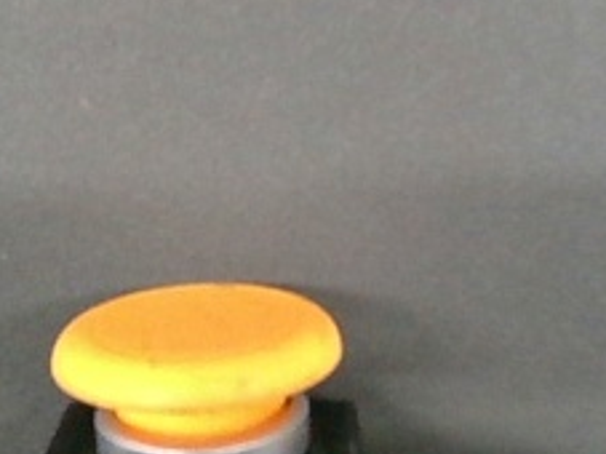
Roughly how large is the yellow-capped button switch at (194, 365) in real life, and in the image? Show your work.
Physical span ~ 3.9 cm
Opposite edges: (52, 365), (335, 365)
Span in the image = 335 - 52 = 283 px
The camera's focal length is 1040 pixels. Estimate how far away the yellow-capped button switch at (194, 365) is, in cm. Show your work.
Distance = focal length * physical span / span in the image = 1040 * 3.9 / 283 = 14.3 cm
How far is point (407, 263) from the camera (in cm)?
16.2
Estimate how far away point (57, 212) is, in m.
0.16
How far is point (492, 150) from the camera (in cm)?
16.1
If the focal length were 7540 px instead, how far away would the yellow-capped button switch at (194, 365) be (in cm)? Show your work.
Distance = focal length * physical span / span in the image = 7540 * 3.9 / 283 = 103.9 cm
